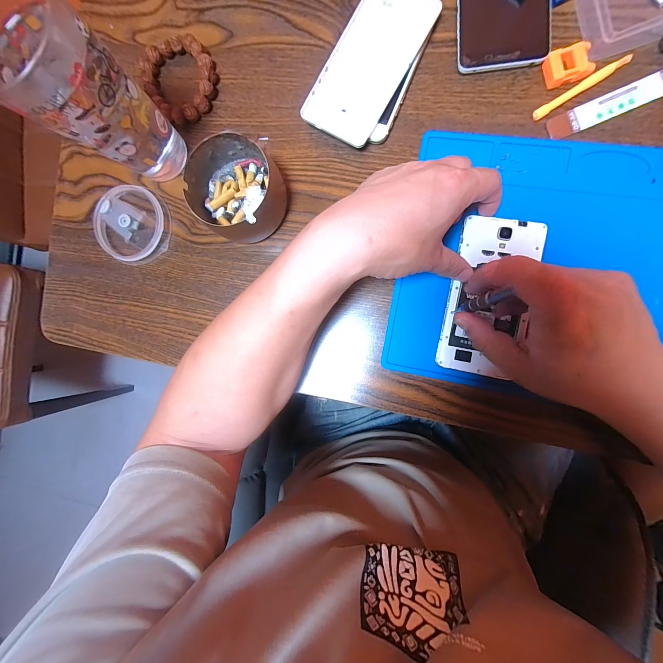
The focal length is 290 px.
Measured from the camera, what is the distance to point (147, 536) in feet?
0.620

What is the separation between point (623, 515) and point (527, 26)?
0.642 meters

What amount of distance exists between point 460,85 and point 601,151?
138 mm

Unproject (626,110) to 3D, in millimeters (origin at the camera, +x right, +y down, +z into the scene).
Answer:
(256, -192, 249)

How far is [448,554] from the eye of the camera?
0.275 m

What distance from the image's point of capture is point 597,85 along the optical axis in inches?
10.02

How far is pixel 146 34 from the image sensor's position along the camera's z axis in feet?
1.043

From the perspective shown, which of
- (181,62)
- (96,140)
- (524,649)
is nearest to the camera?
(524,649)

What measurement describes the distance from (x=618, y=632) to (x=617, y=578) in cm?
6.3

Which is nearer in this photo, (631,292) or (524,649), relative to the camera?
(631,292)

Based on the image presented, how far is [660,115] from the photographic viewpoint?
246 mm

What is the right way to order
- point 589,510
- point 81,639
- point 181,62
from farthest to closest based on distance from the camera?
point 589,510
point 181,62
point 81,639

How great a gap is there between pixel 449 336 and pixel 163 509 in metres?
0.267

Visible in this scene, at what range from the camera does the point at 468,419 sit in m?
0.273

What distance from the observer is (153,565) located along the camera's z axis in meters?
0.182

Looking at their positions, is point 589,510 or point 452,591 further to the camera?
point 589,510

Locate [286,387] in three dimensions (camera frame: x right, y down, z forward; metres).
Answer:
(-0.040, 0.050, 0.259)

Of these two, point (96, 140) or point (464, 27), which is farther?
point (464, 27)

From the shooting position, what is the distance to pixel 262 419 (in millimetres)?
260

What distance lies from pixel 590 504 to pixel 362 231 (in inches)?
23.34

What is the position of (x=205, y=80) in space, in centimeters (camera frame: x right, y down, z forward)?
(-12.9, -25.8, 29.5)

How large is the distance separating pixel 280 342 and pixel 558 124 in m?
0.313

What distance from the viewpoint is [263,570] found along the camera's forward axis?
0.741 feet
